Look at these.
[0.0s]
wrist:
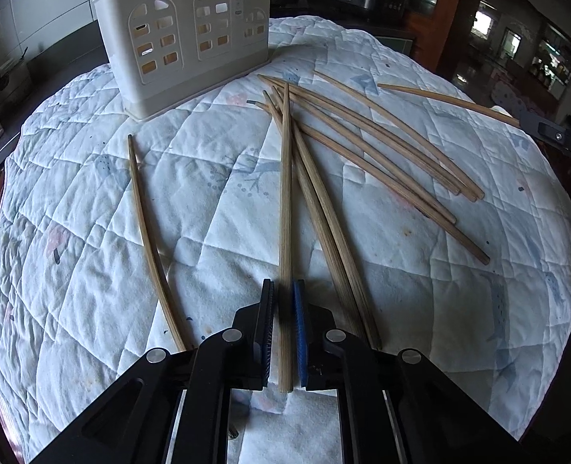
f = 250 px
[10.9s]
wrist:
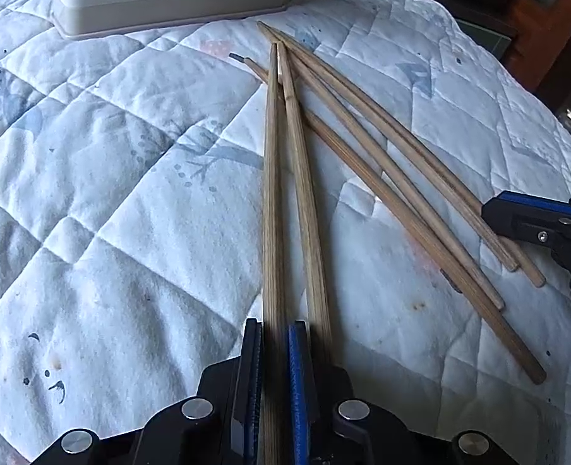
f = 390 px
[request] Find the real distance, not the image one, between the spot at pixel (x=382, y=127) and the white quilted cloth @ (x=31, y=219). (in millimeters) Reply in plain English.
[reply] ~191 millimetres
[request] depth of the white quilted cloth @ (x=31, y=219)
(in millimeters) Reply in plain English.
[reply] About 128 millimetres from the camera.
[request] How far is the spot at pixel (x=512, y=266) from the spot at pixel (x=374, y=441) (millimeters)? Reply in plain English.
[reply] Straight line: 156 millimetres.
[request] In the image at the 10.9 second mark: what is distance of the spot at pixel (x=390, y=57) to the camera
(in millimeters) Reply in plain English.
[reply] It's 304 millimetres away.
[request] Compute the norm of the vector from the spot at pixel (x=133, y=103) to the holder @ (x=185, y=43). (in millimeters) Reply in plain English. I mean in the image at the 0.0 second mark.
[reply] That's roughly 79 millimetres.
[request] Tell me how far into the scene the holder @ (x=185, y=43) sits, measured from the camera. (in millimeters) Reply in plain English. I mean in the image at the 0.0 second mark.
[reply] It's about 169 millimetres away.
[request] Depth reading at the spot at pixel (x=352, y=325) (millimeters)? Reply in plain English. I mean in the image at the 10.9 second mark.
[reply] Depth: 139 millimetres.
